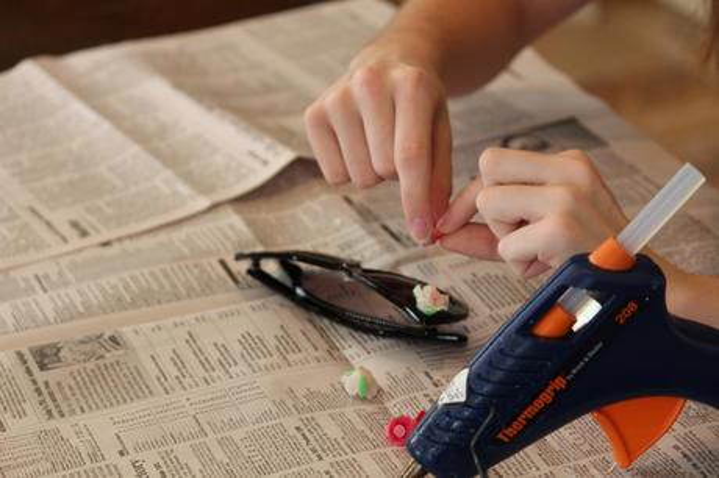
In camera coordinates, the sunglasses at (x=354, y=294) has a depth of 98.6 cm.
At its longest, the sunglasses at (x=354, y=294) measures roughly 13.0 cm.
